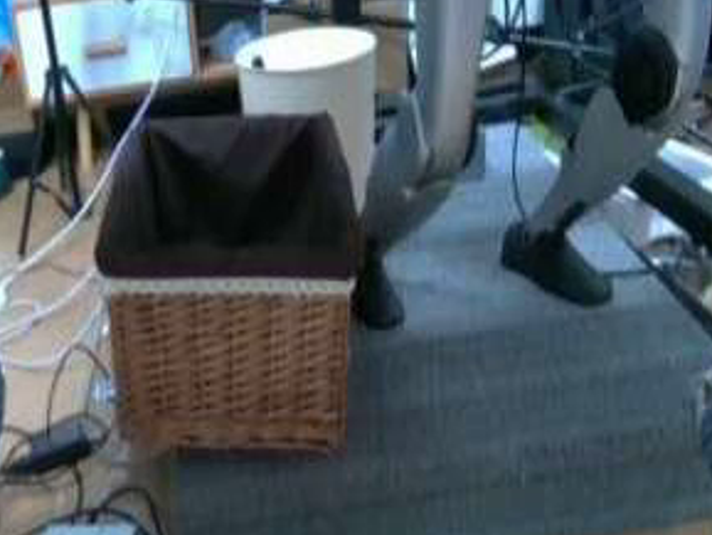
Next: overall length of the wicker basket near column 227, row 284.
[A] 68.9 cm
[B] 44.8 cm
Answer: [B] 44.8 cm
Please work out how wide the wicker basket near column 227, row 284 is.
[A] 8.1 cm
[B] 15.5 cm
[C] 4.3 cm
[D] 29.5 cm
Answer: [D] 29.5 cm
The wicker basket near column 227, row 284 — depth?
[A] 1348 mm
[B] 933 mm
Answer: [B] 933 mm
